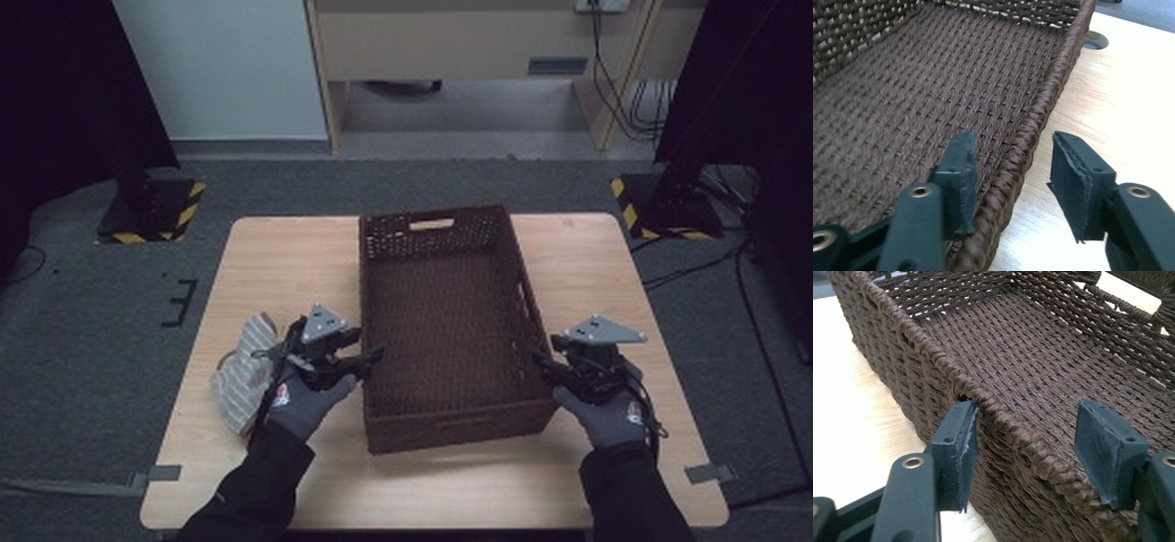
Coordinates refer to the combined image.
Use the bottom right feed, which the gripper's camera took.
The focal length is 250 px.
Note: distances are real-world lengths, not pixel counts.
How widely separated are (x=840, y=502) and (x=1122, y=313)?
34.6 cm

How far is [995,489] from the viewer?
5.58 inches

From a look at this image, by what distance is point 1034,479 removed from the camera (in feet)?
0.299

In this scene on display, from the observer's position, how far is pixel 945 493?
2.93 inches

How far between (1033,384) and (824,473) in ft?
0.677

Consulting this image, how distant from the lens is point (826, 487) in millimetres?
190

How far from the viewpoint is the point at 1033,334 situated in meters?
0.323

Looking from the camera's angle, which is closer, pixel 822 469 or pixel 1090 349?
pixel 822 469

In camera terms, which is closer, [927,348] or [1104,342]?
[927,348]

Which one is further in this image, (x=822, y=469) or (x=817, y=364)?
(x=817, y=364)

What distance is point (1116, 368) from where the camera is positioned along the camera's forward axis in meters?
0.295

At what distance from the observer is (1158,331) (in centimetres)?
27.4

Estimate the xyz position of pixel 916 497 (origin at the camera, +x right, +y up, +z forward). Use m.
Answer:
(-0.017, -0.021, 0.056)

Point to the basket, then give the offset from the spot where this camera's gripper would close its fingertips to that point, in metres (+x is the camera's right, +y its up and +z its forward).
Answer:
(1033, 356), offset (0.035, 0.069, 0.185)

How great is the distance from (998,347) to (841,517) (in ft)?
0.875

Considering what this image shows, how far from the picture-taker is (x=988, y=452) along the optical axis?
12.0 centimetres

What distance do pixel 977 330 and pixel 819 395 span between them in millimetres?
192

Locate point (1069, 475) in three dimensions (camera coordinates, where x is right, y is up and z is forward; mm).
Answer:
(24, -22, 78)
